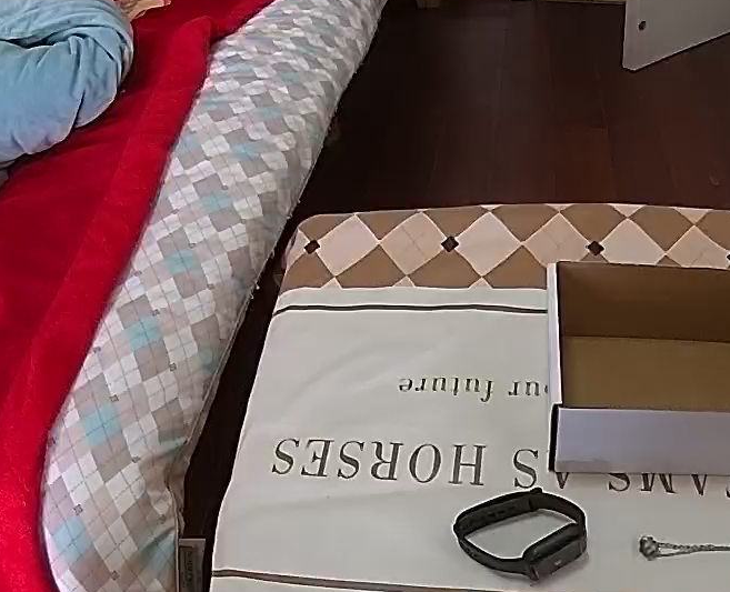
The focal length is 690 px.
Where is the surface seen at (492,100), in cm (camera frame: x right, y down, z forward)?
(29.9, -50.4, 165.7)

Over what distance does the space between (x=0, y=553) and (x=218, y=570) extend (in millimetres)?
187

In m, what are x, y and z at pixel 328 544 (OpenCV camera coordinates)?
(-0.025, 0.153, 0.405)

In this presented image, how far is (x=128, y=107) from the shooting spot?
0.793m

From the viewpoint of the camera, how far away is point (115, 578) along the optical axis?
1.471 ft

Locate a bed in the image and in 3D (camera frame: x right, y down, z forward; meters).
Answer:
(38,202), at (-0.361, -0.124, 0.698)

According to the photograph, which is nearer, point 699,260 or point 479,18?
point 699,260

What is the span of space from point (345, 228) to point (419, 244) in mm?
76

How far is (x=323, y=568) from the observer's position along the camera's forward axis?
0.394 m

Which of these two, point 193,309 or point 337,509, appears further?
point 193,309

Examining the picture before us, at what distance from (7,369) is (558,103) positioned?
4.730 feet

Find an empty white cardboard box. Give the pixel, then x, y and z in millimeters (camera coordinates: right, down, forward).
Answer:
(693, 369), at (235, 44, 449)

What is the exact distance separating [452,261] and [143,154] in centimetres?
35.8

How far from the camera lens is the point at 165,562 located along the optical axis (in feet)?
1.534

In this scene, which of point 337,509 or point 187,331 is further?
point 187,331

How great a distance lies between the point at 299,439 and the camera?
1.533 ft

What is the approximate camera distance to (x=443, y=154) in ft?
4.942

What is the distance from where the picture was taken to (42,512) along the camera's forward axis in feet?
1.453

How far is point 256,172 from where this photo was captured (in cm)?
73.0

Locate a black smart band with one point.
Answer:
[523, 532]
